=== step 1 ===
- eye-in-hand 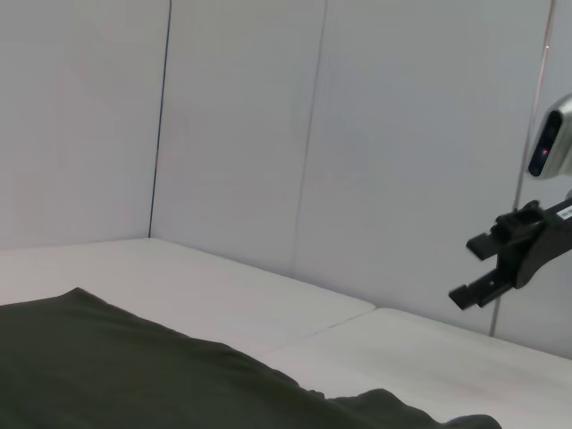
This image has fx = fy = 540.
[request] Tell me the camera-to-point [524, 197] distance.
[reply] approx. 78.8 centimetres
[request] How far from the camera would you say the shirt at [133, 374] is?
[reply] approx. 54.4 centimetres
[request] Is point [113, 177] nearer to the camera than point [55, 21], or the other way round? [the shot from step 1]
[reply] point [55, 21]
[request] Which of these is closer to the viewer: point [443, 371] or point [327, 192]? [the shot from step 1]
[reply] point [443, 371]
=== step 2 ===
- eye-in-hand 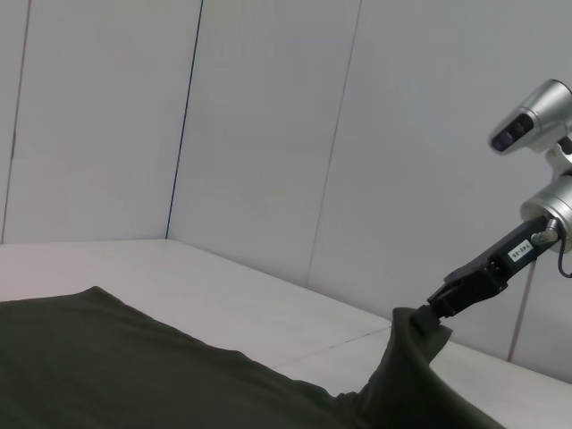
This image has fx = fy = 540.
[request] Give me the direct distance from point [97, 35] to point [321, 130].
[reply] approx. 43.3 centimetres
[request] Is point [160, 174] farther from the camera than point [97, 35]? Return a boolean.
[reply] true
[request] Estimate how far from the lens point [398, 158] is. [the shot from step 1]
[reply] approx. 90.3 centimetres
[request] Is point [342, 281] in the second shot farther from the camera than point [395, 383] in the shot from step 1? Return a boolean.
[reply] true
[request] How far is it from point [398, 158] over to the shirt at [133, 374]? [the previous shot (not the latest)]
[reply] approx. 55.6 centimetres
